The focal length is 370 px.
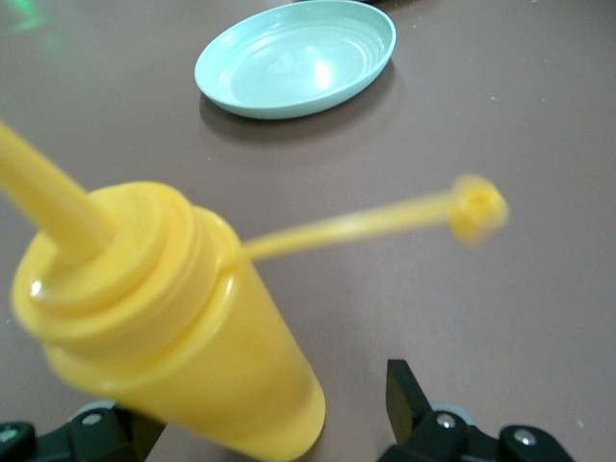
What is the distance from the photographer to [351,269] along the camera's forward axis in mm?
233

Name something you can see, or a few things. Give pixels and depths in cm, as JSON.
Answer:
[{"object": "bottle", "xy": [172, 327], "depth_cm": 6.7}, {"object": "mint plate", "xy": [297, 58], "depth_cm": 38.4}]

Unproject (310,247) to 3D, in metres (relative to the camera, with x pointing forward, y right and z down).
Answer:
(0.247, 0.000, 0.010)

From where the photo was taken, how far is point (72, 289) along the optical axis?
66mm

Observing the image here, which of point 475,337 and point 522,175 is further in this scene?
point 522,175

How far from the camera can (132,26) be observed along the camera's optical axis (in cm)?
53.4

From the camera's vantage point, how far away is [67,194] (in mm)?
65

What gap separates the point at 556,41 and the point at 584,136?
129 millimetres

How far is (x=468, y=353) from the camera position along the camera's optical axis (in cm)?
19.0

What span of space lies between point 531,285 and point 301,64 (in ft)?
0.960

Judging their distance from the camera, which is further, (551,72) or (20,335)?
(551,72)

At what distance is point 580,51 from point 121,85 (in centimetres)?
46.9

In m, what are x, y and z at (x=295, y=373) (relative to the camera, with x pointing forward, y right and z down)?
(0.128, -0.005, 0.049)

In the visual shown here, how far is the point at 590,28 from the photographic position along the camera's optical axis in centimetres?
33.7

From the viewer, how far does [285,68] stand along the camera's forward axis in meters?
0.377

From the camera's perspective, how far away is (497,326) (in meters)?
0.196

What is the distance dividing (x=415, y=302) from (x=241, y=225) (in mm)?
132

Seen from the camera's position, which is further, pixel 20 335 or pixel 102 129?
pixel 102 129
